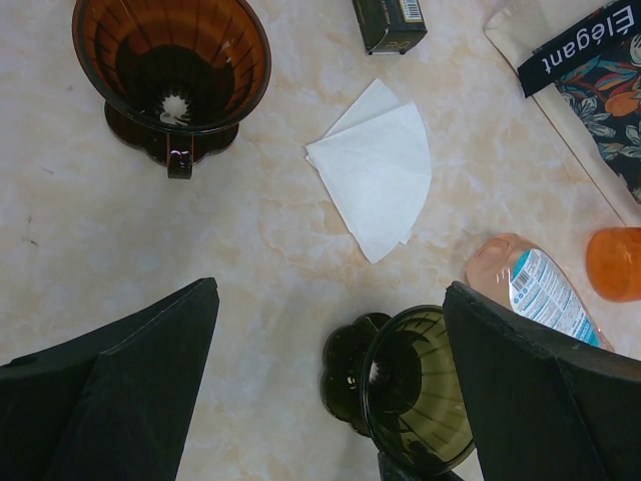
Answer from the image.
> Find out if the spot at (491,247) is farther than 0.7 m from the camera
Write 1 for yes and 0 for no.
0
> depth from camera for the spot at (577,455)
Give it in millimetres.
About 69 mm
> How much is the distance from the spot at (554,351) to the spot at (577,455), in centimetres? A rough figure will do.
About 2 cm
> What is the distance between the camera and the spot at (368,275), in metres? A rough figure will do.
About 0.34 m
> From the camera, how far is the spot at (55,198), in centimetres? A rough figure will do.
About 26 cm
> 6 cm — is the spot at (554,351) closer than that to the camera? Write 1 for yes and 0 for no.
0
